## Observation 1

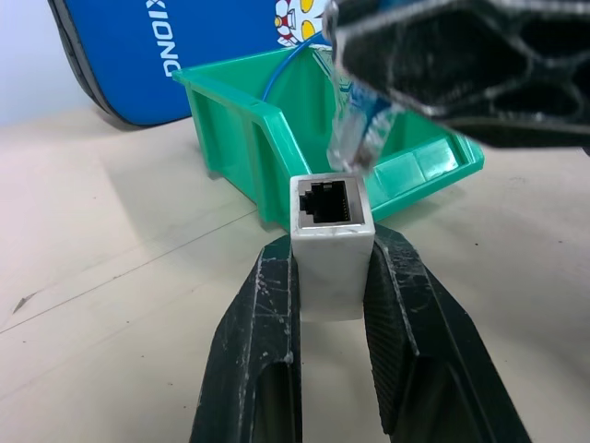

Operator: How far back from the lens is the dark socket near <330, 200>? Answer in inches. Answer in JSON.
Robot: {"estimate_in": 3.4}
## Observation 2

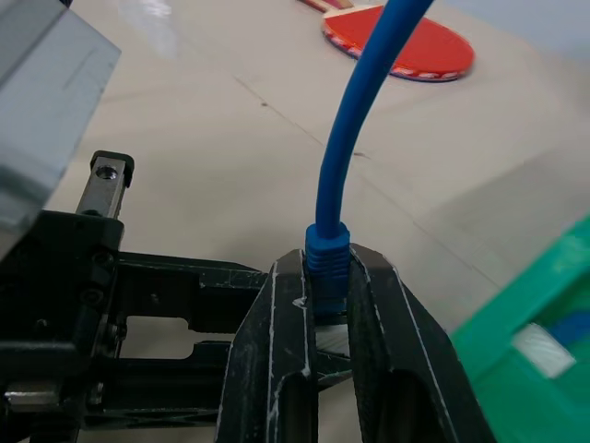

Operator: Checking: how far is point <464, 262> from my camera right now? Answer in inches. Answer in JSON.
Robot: {"estimate_in": 7.4}
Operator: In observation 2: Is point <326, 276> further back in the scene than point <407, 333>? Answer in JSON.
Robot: {"estimate": true}
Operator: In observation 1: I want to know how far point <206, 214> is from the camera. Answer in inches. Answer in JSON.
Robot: {"estimate_in": 8.9}
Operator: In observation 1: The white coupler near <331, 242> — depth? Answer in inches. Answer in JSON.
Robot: {"estimate_in": 3.1}
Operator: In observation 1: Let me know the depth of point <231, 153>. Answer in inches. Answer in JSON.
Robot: {"estimate_in": 9.1}
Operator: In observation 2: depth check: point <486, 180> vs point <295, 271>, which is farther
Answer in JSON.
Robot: {"estimate": "point <486, 180>"}
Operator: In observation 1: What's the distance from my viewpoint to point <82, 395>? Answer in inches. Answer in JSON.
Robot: {"estimate_in": 5.0}
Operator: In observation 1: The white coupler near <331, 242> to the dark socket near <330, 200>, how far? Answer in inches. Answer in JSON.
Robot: {"estimate_in": 0.5}
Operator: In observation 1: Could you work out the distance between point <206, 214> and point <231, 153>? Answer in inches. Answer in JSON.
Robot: {"estimate_in": 1.6}
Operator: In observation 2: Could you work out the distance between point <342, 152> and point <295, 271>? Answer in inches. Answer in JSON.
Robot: {"estimate_in": 1.1}
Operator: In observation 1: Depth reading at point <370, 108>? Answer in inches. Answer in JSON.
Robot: {"estimate_in": 2.5}
